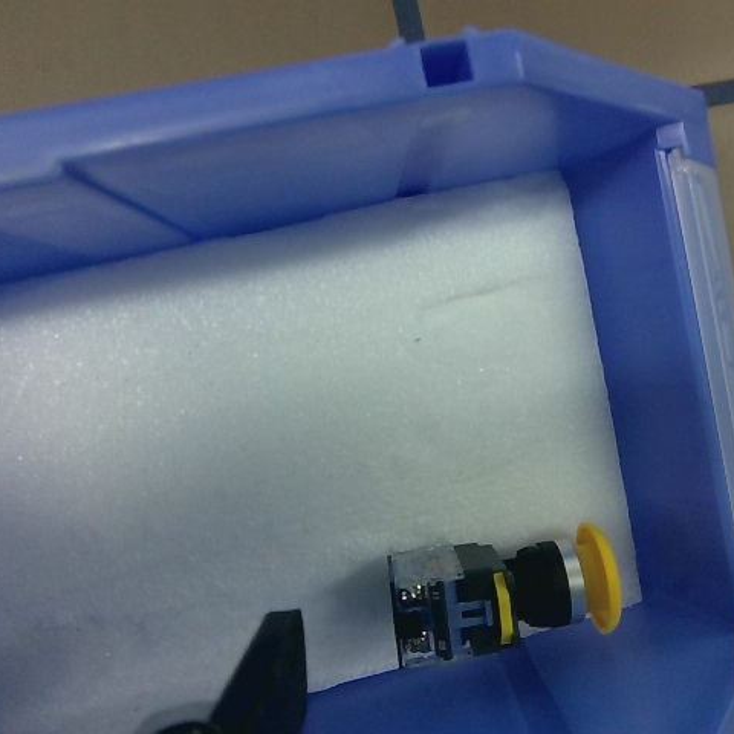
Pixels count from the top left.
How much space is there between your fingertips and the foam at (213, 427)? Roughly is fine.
Around 14 centimetres to the foam at (213, 427).
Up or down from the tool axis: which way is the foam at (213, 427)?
The gripper should go up.
